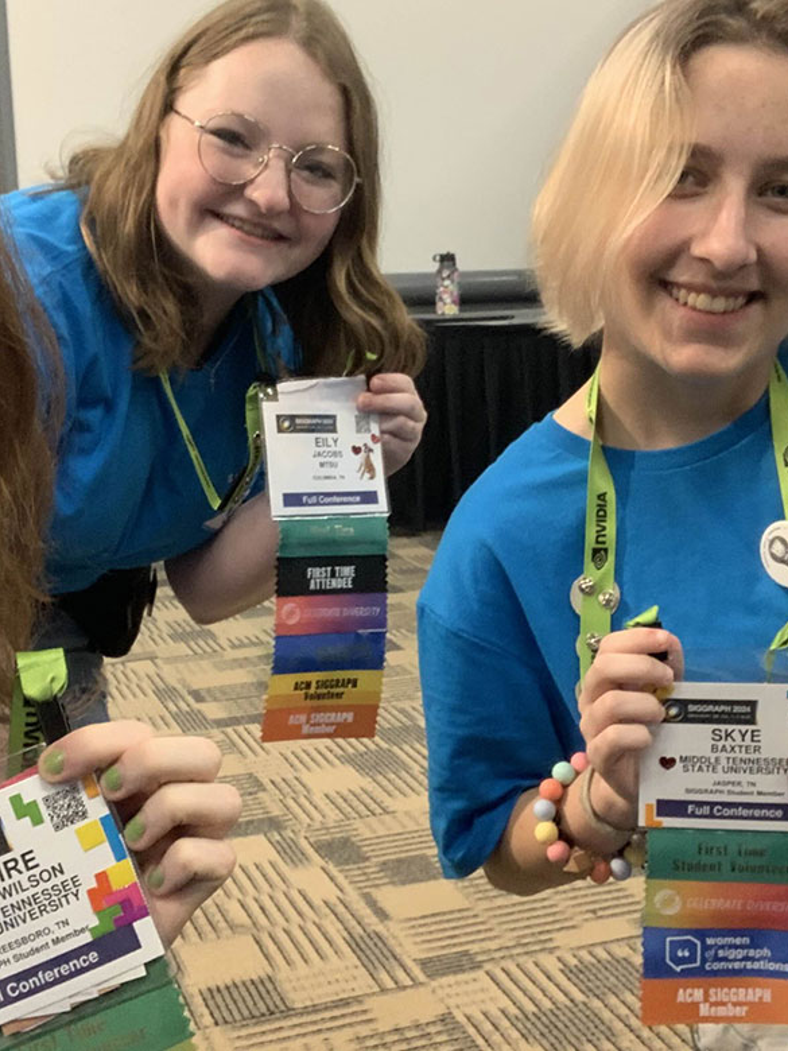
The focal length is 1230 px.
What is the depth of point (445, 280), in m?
5.71
